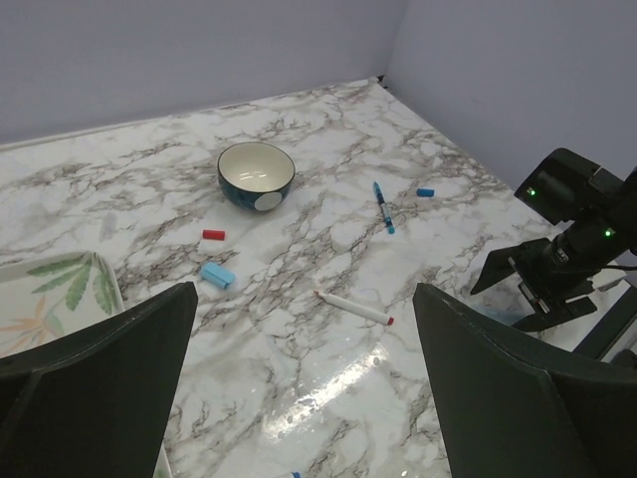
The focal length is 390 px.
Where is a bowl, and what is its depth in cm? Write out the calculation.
Position in the image: (255, 171)
Endpoints: (218, 176), (293, 176)
Apparent size = 293 - 218 = 75 px
Physical size ≈ 10.8 cm
Distance from the camera = focal length · physical size / apparent size = 390 · 10.8 / 75 = 56.2 cm
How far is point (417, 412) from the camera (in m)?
0.452
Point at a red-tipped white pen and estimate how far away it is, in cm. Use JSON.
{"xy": [332, 299], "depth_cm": 51.7}
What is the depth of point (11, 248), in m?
0.477
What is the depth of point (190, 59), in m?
0.666
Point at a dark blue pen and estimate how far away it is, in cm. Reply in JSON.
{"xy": [376, 188], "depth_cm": 68.9}
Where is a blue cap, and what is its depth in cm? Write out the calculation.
Position in the image: (213, 273)
Endpoints: (202, 267), (231, 282)
Apparent size = √((231 - 202)² + (282 - 267)²) = 33 px
Physical size ≈ 4.3 cm
Distance from the camera = focal length · physical size / apparent size = 390 · 4.3 / 33 = 50.8 cm
